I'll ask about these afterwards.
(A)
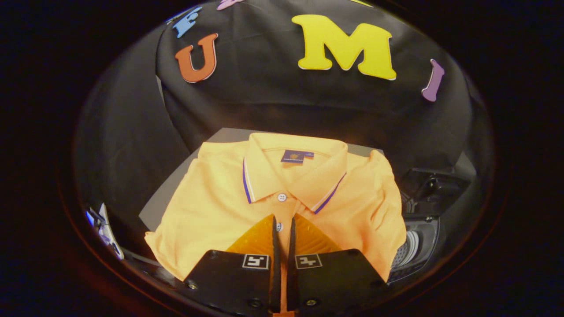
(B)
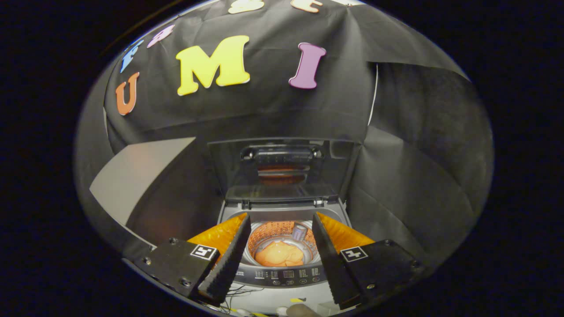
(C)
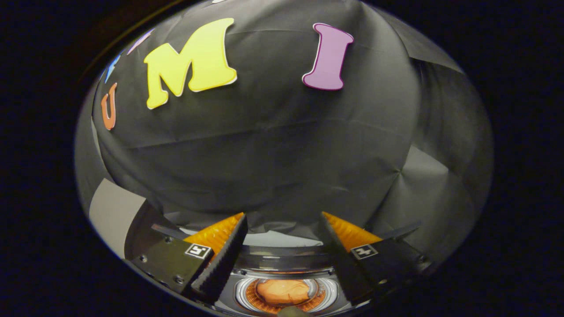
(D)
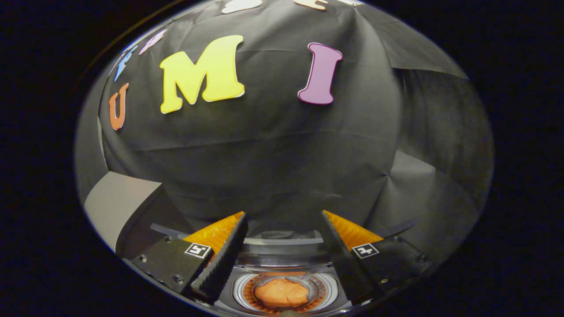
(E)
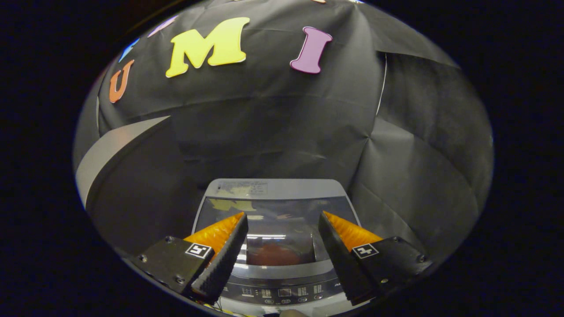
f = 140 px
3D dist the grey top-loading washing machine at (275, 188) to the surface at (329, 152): 46 cm.
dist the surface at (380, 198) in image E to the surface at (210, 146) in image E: 87 cm.
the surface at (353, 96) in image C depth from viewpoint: 36 cm.
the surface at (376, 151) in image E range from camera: 56 cm.
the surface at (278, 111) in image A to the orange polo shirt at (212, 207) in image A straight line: 51 cm.
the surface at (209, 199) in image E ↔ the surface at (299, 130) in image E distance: 52 cm.
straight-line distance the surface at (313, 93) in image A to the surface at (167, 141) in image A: 87 cm.
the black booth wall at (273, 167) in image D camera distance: 57 cm.
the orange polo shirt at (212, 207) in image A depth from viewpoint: 14 cm.
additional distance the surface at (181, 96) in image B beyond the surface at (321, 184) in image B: 10 cm.
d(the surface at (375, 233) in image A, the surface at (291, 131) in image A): 57 cm.
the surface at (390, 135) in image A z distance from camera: 53 cm.
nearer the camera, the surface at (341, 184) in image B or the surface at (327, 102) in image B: The surface at (341, 184) in image B.
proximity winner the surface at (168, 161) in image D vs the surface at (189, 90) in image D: The surface at (189, 90) in image D.
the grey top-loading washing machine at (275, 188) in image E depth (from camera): 31 cm.
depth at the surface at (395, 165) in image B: 51 cm.
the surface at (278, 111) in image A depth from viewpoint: 55 cm.
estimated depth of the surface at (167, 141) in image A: 64 cm.
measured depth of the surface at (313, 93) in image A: 46 cm.
